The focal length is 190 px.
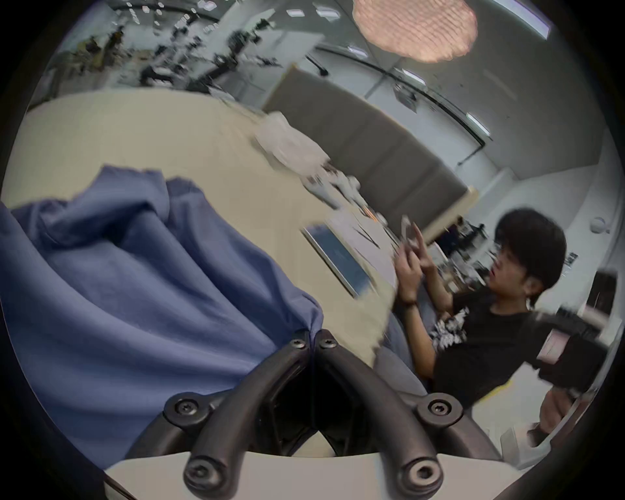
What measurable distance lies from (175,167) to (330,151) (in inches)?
26.96

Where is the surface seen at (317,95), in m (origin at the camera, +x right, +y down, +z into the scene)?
(0.022, -0.738, 0.678)

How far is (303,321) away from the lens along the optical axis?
121 mm

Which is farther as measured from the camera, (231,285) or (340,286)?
(340,286)

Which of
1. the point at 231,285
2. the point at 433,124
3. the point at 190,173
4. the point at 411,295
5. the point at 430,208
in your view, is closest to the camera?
the point at 231,285

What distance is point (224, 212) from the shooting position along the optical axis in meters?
0.212

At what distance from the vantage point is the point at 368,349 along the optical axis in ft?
0.697

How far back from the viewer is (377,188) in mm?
687

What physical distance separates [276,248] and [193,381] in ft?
0.579

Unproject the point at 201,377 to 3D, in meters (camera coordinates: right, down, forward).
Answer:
(-0.073, 0.083, 0.087)

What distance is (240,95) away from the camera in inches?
85.87

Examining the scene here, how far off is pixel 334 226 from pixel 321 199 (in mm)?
97

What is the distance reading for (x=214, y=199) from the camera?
21.2 centimetres

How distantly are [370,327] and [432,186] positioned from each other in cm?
61.7

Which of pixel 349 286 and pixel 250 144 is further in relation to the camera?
pixel 250 144

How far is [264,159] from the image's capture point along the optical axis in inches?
15.40

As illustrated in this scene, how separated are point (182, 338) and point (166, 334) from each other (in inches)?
0.46

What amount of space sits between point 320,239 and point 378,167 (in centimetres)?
53.7

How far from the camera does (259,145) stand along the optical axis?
42.9 cm

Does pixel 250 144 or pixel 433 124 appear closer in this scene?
pixel 250 144

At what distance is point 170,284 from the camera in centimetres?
10.5

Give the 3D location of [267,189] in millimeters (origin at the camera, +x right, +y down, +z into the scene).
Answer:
(-81, -108, 312)

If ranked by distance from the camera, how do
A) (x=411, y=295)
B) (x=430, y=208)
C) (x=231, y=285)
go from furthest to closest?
(x=430, y=208) > (x=411, y=295) > (x=231, y=285)
